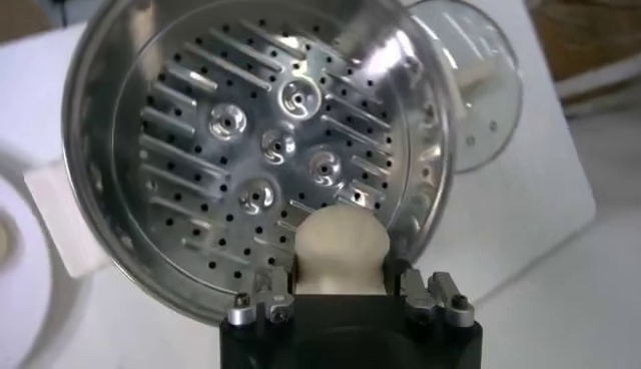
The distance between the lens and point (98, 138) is 0.25m.
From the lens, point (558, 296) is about 0.48m away.
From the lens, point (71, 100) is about 0.22m away.
